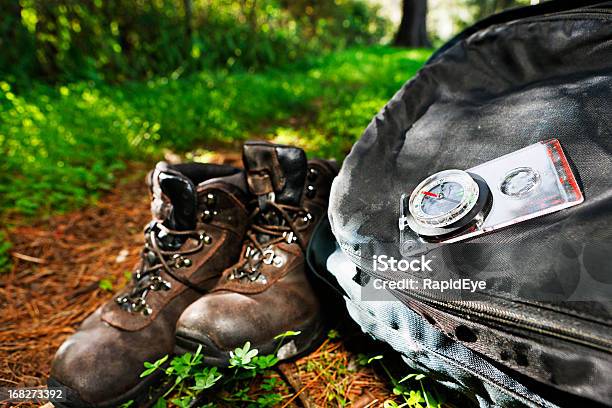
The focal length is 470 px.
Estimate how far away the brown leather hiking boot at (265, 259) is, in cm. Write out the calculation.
Endpoints: (297, 146), (216, 364)
True size ≈ 21.4 cm
Apparent size = sqrt((297 - 216)^2 + (364 - 146)^2) = 233 px
Depth = focal length * true size / apparent size = 470 * 21.4 / 233 = 43.2 cm
